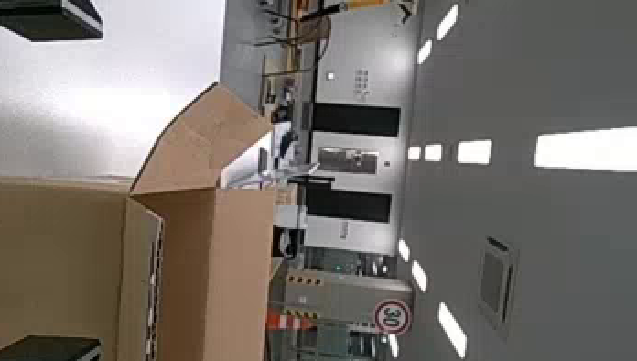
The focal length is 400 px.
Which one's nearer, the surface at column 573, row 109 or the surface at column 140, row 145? The surface at column 140, row 145.
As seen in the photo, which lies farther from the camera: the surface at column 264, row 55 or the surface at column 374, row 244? The surface at column 374, row 244.
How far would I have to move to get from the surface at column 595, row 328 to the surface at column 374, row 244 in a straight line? Approximately 8.02 metres.
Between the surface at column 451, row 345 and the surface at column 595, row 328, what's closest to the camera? The surface at column 595, row 328.
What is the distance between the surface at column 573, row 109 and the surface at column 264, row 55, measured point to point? Approximately 3.05 metres.
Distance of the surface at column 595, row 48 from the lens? Approximately 2.98 metres.
